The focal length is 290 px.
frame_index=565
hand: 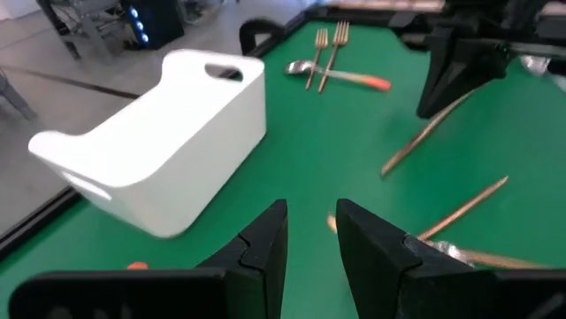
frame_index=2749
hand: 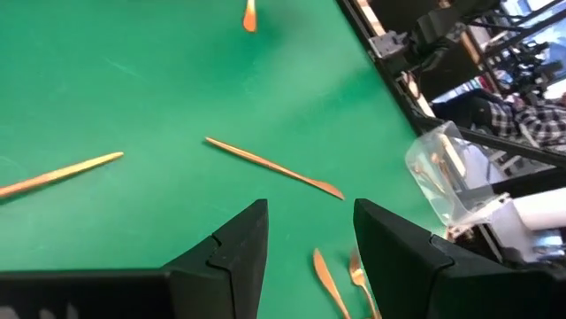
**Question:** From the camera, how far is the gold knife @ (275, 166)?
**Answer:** Maybe 359 mm.

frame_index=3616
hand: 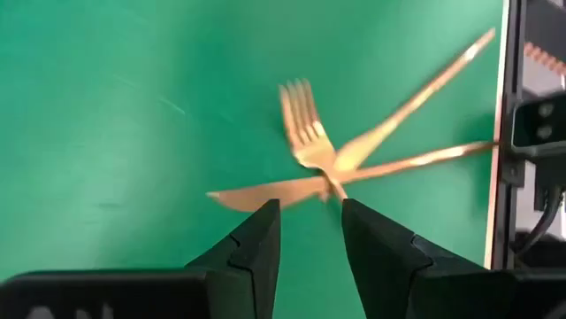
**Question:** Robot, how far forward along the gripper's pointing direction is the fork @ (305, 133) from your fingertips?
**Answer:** Around 80 mm to go.

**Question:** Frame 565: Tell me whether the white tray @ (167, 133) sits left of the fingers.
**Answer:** Yes.

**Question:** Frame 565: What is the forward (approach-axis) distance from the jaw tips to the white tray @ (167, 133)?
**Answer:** Around 244 mm to go.

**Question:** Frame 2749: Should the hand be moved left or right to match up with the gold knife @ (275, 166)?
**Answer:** That's left.

